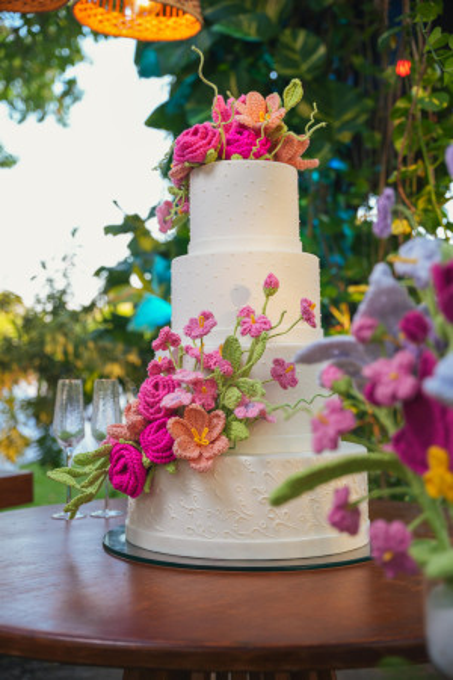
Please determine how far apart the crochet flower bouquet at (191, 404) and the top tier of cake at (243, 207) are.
33cm
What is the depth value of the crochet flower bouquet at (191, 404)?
182cm
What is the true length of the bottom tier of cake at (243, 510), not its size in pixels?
33cm
